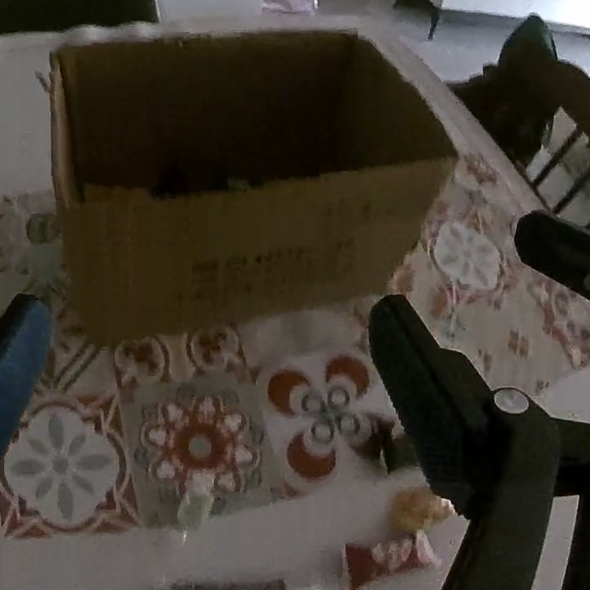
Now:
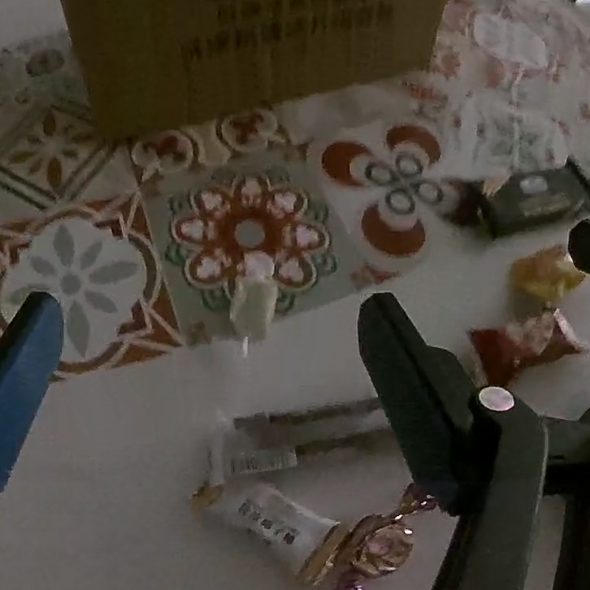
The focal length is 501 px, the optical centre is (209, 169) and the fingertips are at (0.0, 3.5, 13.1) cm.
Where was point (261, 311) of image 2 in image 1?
[200, 511]
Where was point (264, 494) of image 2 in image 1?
out of view
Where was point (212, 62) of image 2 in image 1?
[190, 303]
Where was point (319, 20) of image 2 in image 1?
[289, 278]
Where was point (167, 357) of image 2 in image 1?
[129, 533]
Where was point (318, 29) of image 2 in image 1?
[287, 283]
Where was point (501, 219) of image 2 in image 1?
[398, 458]
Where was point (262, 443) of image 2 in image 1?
out of view
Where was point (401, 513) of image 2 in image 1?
out of view
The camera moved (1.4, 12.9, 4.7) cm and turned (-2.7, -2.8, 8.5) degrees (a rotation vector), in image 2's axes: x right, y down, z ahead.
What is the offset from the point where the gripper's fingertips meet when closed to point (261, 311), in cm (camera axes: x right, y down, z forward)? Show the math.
Match in image 1: (200, 511)
Lens distortion: too large to triangulate
Depth by eye ≈ 20.6 cm
Right of the camera ≈ 2.2 cm
Down from the camera ≈ 6.0 cm
From the fingertips = (right, down, depth) - fingertips = (2.2, 6.0, 20.6) - (0.0, 3.5, 13.1) = (2.2, 2.5, 7.5) cm
Would the fingertips close on that exact spot? no
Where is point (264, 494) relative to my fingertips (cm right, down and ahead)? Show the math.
Match in image 1: out of view, so can't triangulate
Depth by eye ≈ 15.1 cm
Right of the camera ≈ 2.0 cm
Down from the camera ≈ 11.6 cm
From the fingertips = (right, down, depth) - fingertips = (2.0, 11.6, 15.1) - (0.0, 3.5, 13.1) = (2.0, 8.1, 2.0) cm
Would the fingertips close on that exact spot? no
